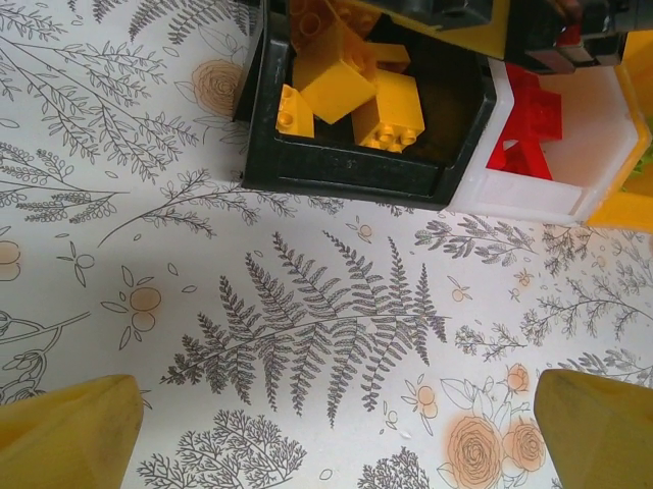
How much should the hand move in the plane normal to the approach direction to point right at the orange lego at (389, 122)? 1.2 in to the right / 1.4 in up
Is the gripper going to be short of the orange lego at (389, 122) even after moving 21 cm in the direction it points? No
